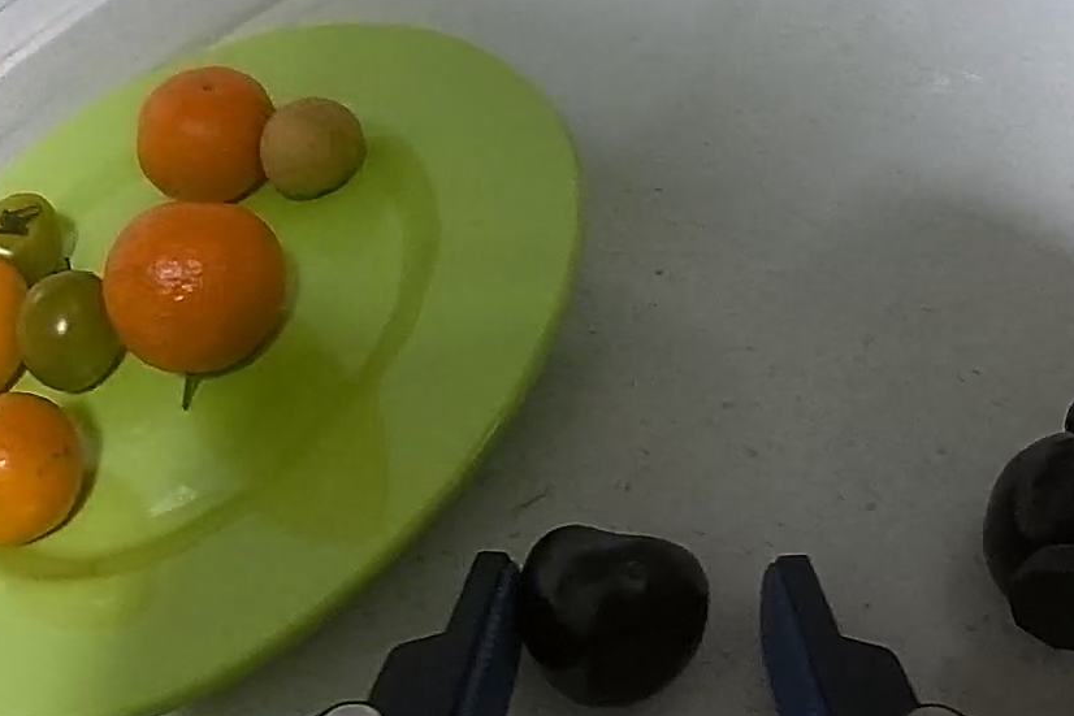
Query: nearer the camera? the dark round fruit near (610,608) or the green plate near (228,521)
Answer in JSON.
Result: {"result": "dark round fruit"}
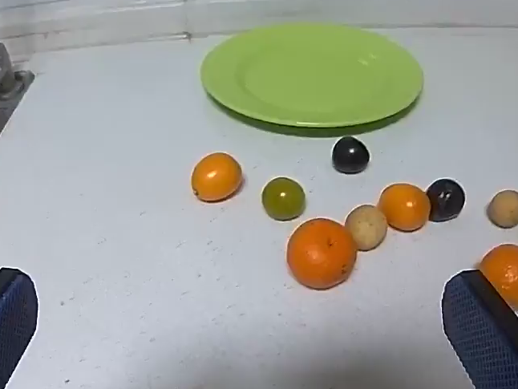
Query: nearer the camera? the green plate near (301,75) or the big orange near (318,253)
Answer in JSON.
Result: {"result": "big orange"}
